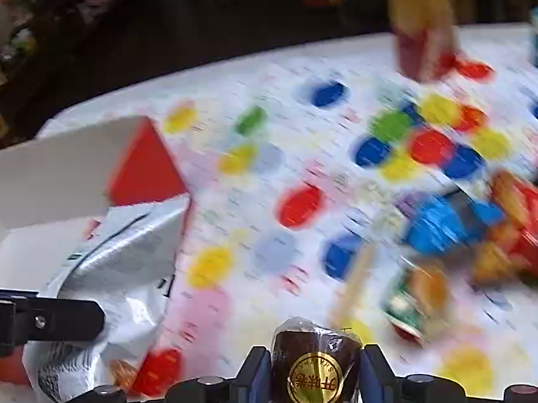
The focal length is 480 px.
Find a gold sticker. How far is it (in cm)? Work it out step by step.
Position in the image: (313, 378)
Endpoints: (287, 381), (342, 381)
Apparent size = 342 - 287 = 55 px
Actual size ~ 1.7 cm
Distance from the camera = focal length * actual size / apparent size = 480 * 1.7 / 55 = 14.8 cm
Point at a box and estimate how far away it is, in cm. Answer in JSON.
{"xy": [19, 210], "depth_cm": 47.9}
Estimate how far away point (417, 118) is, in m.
0.463
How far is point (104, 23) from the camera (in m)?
3.327
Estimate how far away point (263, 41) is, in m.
2.294
